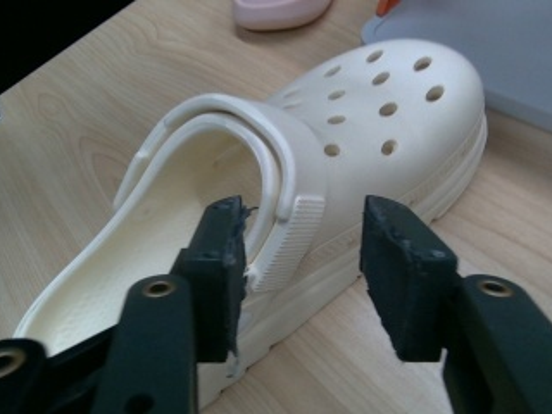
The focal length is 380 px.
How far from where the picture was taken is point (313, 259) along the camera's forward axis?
15.9 cm

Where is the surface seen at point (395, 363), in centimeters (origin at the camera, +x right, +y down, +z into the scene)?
(5.5, 7.2, 17.2)

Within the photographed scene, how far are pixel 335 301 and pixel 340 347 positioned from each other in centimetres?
2.3

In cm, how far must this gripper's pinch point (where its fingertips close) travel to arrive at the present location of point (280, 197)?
1.7

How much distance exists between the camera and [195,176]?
0.188 metres

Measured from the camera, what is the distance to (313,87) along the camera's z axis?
0.612ft

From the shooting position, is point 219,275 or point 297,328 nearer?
point 219,275

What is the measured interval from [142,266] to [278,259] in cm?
9.6

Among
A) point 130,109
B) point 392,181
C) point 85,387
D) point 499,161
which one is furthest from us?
point 130,109

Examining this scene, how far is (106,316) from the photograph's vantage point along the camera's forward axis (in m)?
0.181

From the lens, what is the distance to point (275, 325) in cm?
17.3

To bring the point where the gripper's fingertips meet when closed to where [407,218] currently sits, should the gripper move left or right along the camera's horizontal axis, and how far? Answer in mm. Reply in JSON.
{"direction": "right", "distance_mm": 23}

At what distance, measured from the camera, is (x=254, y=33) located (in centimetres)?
32.9

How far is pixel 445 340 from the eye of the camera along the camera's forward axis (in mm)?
75

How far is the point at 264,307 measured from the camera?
15.9 cm

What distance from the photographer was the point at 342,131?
159mm

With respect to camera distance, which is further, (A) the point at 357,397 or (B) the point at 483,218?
(B) the point at 483,218

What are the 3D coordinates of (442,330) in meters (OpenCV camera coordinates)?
(0.034, 0.025, 0.076)

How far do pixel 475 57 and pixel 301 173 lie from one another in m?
0.190

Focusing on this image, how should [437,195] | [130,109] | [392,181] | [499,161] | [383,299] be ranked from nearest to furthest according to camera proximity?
[383,299] < [392,181] < [437,195] < [499,161] < [130,109]

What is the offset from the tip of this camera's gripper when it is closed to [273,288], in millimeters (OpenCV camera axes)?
(-9, 23, 23)

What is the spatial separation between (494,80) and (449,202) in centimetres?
9.2

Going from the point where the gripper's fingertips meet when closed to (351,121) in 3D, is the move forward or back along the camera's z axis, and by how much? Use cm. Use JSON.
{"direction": "forward", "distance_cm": 5.0}

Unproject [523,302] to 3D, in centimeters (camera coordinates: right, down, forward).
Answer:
(4.4, 1.7, 6.6)

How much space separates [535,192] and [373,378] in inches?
5.09

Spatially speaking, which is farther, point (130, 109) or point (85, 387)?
point (130, 109)
